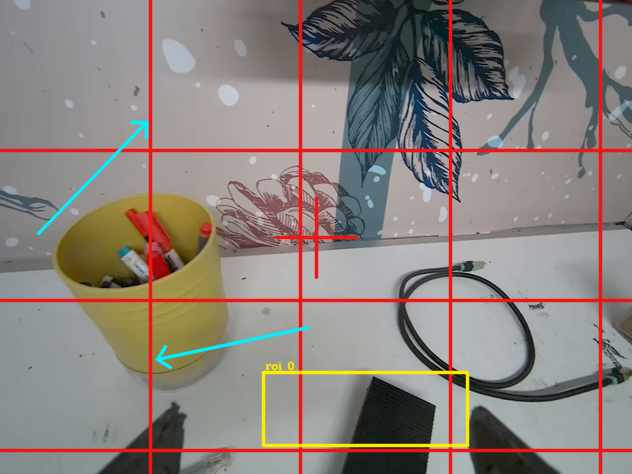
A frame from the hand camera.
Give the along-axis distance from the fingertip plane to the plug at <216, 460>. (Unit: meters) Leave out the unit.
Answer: 0.103
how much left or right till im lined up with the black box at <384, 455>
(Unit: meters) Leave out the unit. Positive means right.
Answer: 0.055
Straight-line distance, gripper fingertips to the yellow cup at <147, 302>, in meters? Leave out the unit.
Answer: 0.176
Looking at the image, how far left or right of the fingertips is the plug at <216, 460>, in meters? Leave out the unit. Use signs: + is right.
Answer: -0.095
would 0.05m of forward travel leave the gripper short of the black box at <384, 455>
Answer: yes
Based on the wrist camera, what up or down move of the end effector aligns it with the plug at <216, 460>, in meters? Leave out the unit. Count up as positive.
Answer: -0.194
